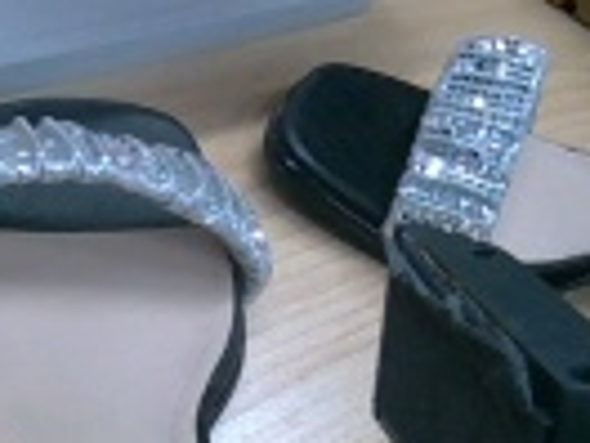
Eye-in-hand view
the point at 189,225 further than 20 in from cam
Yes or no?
no
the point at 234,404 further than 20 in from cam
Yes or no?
no
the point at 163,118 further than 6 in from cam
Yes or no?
yes
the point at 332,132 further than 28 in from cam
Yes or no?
no
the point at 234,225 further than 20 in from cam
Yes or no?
no
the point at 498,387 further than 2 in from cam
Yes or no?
yes
